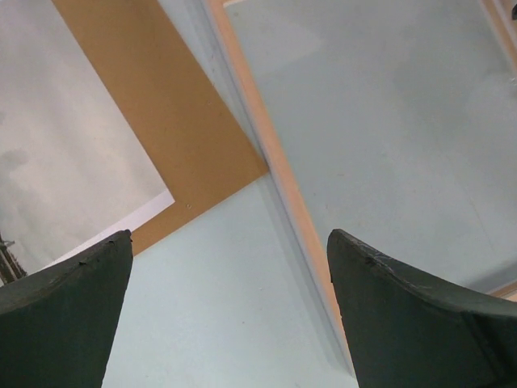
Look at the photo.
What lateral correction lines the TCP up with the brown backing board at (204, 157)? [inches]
left by 1.0in
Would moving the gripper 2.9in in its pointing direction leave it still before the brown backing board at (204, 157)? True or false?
true
